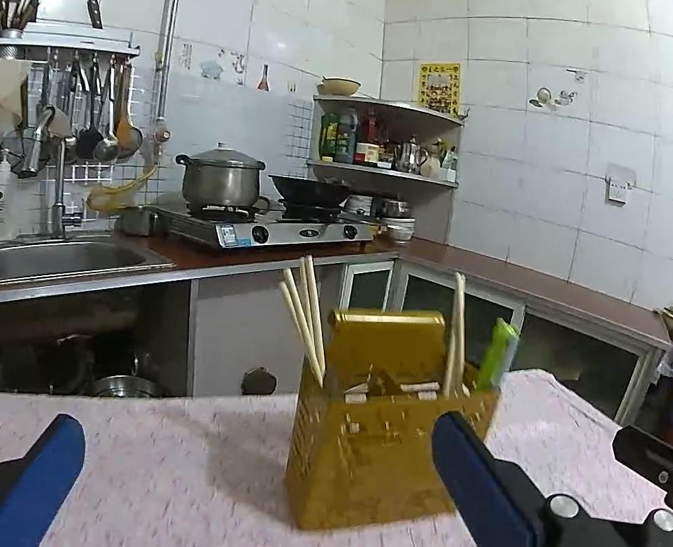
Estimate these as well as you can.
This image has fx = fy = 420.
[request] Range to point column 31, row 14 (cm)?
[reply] 85.6
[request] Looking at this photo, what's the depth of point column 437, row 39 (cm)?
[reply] 201.7
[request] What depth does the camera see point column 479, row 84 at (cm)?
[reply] 191.8
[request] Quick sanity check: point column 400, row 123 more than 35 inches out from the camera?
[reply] Yes
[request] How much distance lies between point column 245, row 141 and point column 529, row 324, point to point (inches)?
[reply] 51.9
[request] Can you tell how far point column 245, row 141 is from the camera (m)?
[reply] 1.704
